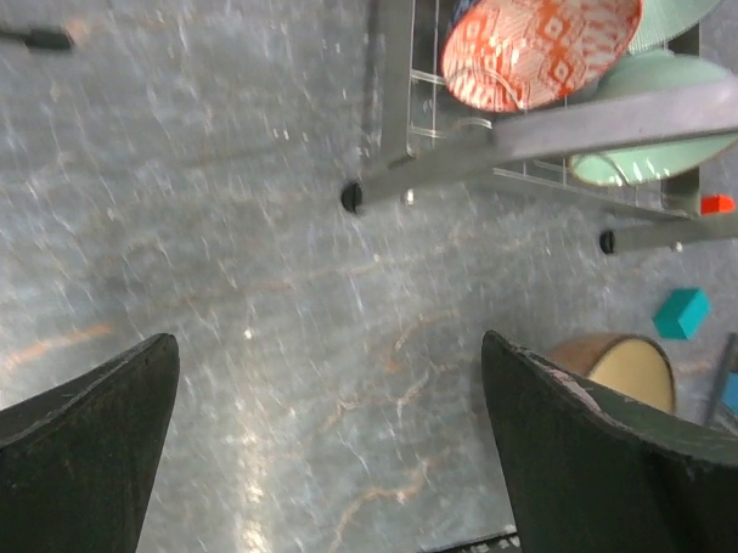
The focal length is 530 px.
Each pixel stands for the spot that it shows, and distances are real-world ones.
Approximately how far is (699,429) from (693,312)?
498 mm

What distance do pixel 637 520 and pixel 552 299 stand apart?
0.400m

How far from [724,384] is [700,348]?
0.043 m

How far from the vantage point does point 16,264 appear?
0.866ft

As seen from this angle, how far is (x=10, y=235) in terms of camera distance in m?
0.263

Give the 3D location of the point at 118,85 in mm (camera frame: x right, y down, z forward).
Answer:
(-145, -111, 294)

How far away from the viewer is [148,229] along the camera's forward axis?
0.298 meters

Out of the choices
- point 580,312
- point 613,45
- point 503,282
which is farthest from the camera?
point 580,312

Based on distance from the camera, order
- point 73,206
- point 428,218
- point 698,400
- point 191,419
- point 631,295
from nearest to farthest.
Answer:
1. point 73,206
2. point 191,419
3. point 428,218
4. point 631,295
5. point 698,400

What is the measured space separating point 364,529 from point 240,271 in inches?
7.65

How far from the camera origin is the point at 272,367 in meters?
0.331

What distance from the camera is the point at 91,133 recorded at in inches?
11.22

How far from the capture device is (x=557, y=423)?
99 millimetres

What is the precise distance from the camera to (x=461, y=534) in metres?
0.396

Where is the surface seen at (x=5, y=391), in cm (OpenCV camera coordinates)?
(-18.9, 6.0, 25.9)

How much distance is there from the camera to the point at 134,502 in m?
0.111

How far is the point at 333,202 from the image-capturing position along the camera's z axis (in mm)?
358

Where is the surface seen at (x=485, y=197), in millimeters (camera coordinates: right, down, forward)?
(92, -63, 425)

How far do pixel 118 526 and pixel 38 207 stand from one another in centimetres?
22.9

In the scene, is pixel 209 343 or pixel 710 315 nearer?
pixel 209 343

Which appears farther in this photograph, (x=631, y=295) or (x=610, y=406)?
(x=631, y=295)

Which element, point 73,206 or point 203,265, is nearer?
point 73,206
